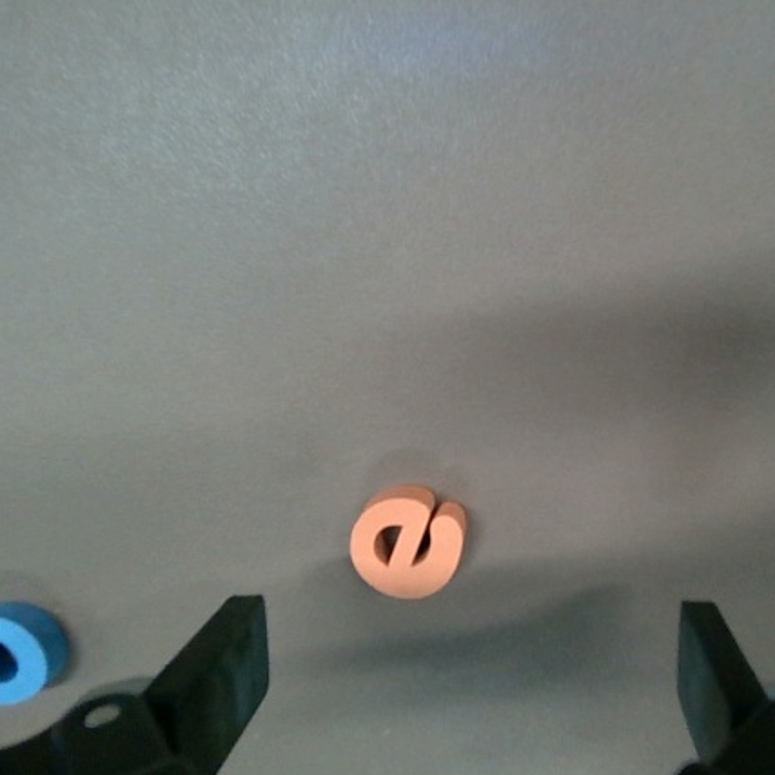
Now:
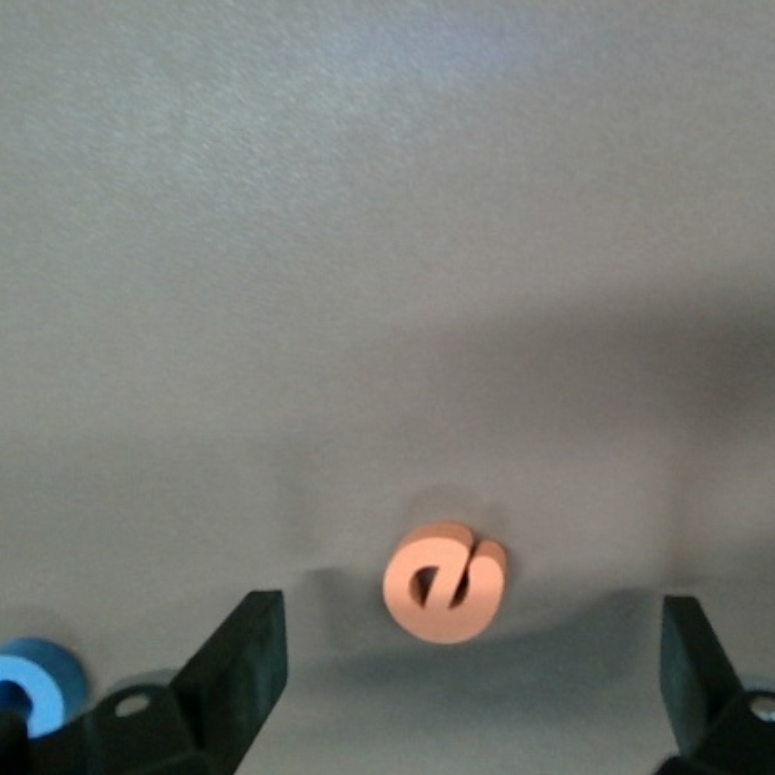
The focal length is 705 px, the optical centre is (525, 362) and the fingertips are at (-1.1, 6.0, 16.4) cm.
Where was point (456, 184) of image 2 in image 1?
[414, 163]
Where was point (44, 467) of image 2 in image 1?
[28, 439]
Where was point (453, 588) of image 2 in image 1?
[415, 545]
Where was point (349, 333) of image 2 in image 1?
[316, 307]
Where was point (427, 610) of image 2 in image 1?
[391, 567]
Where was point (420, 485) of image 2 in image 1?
[395, 463]
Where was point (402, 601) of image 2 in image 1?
[367, 559]
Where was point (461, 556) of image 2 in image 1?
[423, 515]
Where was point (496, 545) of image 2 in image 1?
[456, 506]
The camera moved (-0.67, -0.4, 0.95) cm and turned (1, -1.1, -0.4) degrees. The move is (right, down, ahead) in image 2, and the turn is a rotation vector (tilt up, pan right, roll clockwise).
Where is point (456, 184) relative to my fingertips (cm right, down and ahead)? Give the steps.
In image 1: (414, 163)
Lens distortion: small
With the camera's turn undone = (414, 163) rotated by (-1, 1.1, 0.4) degrees = (430, 176)
Shift in x = 430 − 456 = -26 px
Pixels from centre = 430 − 525 = -95 px
Depth = (focal length × move right − pixels from centre × move ahead) ÷ shift = (705 × (-0.67) − (-95) × 0.95) ÷ (-26) = (-472.35 − (-90.25)) ÷ (-26) = -382.1 ÷ (-26) = 14.7 cm
Right of the camera = (x − centre x) × depth ÷ focal length = (456 − 525) × 14.7 ÷ 705 = -1.4 cm
Down from the camera = (y − centre y) × depth ÷ focal length = (184 − 362) × 14.7 ÷ 705 = -3.7 cm
From the fingertips = (right, down, depth) − fingertips = (-1.4, -3.7, 14.7) − (-1.1, 6.0, 16.4) = (-0.3, -9.7, -1.7) cm
Is that point where the fingertips would close? no
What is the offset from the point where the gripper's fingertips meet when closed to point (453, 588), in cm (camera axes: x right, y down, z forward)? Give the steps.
In image 1: (415, 545)
Lens distortion: small
With the camera's turn undone = (415, 545) rotated by (-1, 1.1, 0.4) degrees = (427, 557)
Shift in y = 557 − 588 = -31 px
Pixels from centre = 557 − 362 = 195 px
Depth = (focal length × move down − pixels from centre × move ahead) ÷ shift = (705 × (-0.4) − 195 × 0.95) ÷ (-31) = (-282 − 185.25) ÷ (-31) = -467.25 ÷ (-31) = 15.1 cm
Right of the camera = (x − centre x) × depth ÷ focal length = (453 − 525) × 15.1 ÷ 705 = -1.5 cm
Down from the camera = (y − centre y) × depth ÷ focal length = (588 − 362) × 15.1 ÷ 705 = 4.8 cm
From the fingertips = (right, down, depth) − fingertips = (-1.5, 4.8, 15.1) − (-1.1, 6.0, 16.4) = (-0.4, -1.2, -1.3) cm
Is that point where the fingertips would close? maybe
